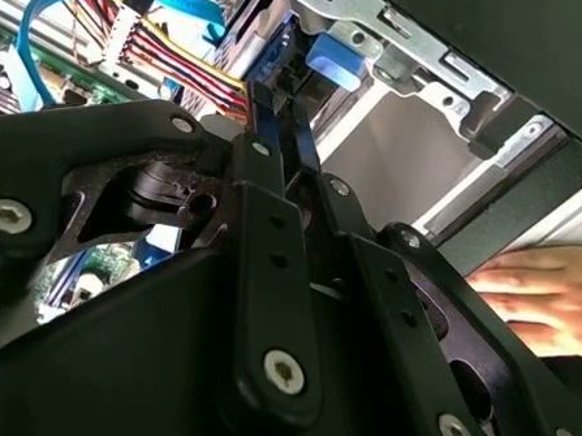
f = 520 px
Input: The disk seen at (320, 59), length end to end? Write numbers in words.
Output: Two centimetres
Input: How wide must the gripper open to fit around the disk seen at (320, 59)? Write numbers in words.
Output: One centimetre
